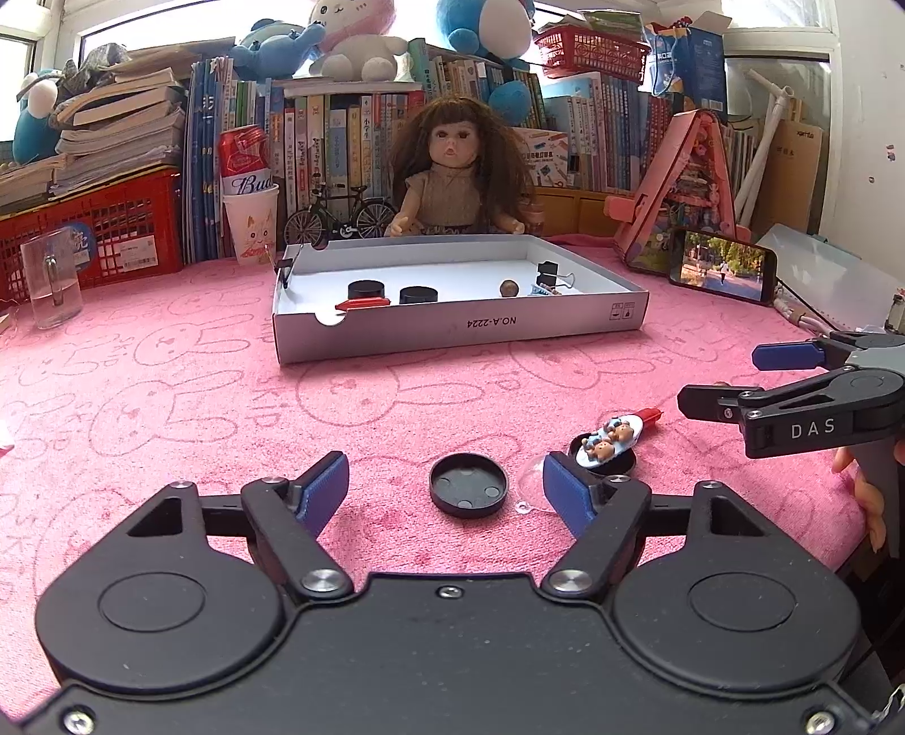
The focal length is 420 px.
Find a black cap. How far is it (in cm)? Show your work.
Position in the image: (469, 485)
Endpoints: (430, 485), (507, 485)
Span in pixels = 507 - 430 = 77 px
Actual span ≈ 3.3 cm
Depth = focal length · actual span / span in pixels = 420 · 3.3 / 77 = 18.0 cm
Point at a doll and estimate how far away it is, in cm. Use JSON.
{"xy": [460, 172], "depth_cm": 52.2}
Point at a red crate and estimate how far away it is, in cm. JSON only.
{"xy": [570, 50], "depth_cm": 59.3}
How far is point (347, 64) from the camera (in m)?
0.53
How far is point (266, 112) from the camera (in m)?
0.49
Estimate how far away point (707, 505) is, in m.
0.08
